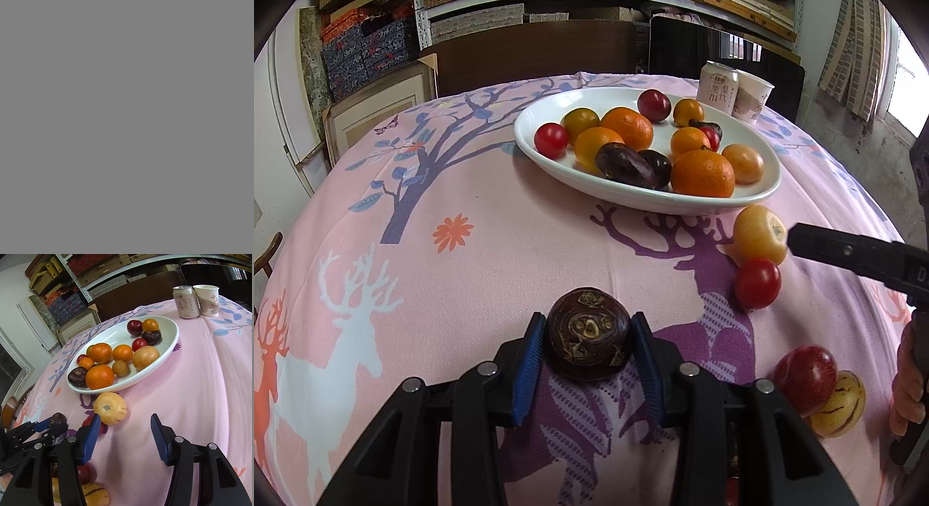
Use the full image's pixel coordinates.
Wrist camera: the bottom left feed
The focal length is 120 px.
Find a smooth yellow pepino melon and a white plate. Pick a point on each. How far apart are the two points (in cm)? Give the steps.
Smooth yellow pepino melon: at (110, 407), depth ≈ 14.0 cm
White plate: at (164, 359), depth ≈ 15.3 cm
Gap across the image ≈ 9.3 cm
Depth gap = 15.3 − 14.0 = 1.3 cm
Straight-line distance = √(gap across the image² + depth gap²) = √(9.3² + 1.3²) = 9.4 cm
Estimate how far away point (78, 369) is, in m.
0.21
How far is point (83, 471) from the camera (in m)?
0.11
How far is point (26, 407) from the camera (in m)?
0.33
